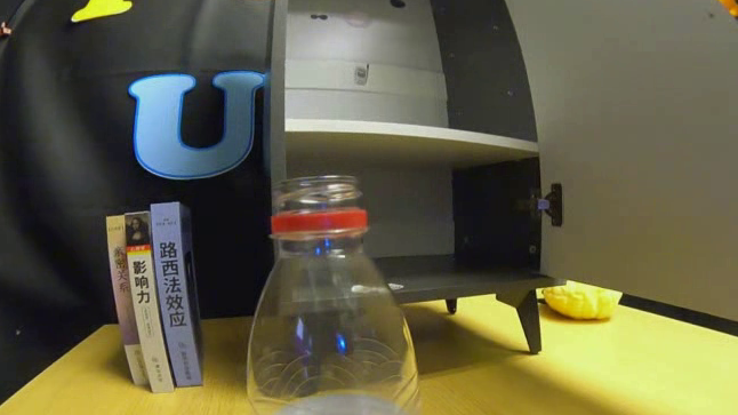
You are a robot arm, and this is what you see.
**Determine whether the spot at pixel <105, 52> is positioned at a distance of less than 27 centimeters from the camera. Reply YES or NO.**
NO

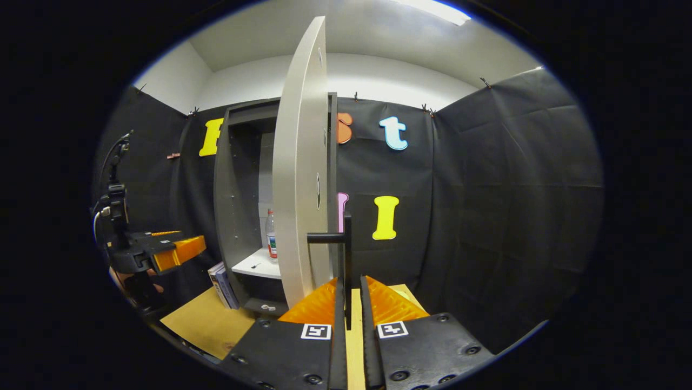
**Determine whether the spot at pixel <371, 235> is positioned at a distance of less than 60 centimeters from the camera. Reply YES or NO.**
NO

